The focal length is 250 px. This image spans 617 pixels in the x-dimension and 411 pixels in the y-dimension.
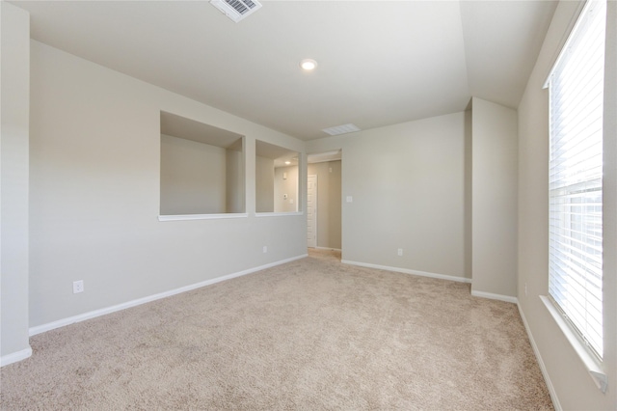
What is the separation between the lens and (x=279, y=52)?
228 cm

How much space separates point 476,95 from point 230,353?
383 centimetres

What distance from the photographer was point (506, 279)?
3.00 meters

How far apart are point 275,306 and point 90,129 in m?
2.65

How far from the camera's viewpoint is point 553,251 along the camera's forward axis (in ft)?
5.22

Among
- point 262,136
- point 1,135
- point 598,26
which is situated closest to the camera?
point 598,26

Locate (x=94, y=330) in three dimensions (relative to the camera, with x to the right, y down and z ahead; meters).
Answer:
(-1.93, 1.13, 2.22)

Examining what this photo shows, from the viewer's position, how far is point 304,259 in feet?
17.3

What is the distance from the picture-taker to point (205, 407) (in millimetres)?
1376

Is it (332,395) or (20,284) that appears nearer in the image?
(332,395)

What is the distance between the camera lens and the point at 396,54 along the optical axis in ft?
7.54

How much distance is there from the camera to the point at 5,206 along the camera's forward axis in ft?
5.79

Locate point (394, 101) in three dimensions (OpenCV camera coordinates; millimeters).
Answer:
(1181, -1419, 3367)

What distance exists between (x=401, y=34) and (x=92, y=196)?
3.27 meters

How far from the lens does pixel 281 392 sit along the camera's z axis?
1.50 m

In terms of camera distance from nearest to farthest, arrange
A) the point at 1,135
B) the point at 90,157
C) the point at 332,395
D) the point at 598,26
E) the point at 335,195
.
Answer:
the point at 598,26, the point at 332,395, the point at 1,135, the point at 90,157, the point at 335,195

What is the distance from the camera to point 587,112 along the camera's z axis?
1127 mm

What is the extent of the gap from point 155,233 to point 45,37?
2.03 meters

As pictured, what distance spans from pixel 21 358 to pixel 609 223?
3476 mm

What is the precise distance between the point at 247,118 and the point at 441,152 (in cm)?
318

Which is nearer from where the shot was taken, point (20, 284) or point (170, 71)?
point (20, 284)

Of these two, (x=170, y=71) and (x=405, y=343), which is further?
(x=170, y=71)

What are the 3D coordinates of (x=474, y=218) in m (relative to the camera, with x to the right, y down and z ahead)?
(2.13, 0.17, 3.15)
